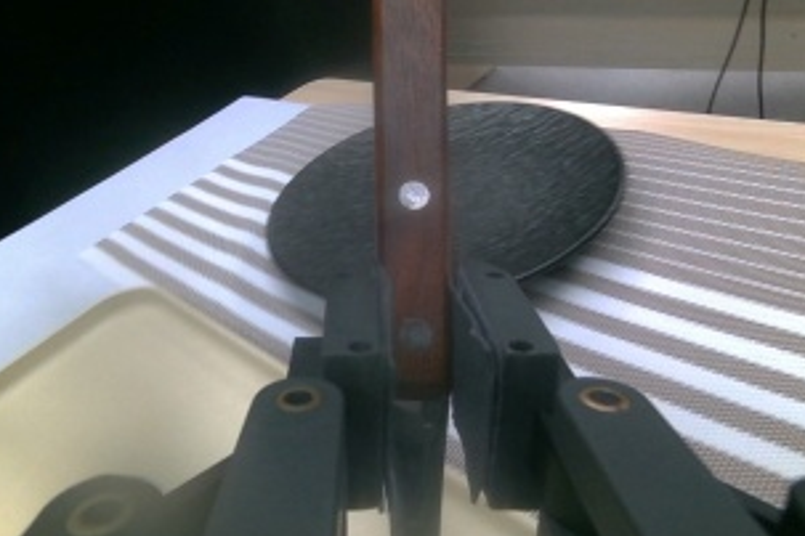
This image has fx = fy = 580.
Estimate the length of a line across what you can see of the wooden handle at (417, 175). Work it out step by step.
Real size ≈ 1.0 cm
Edges: (378, 177), (445, 175)
Size in the image = √((445 − 378)² + (177 − 175)²) = 67 px
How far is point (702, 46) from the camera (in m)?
1.261
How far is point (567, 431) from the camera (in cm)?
6.6
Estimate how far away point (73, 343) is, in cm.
33.9
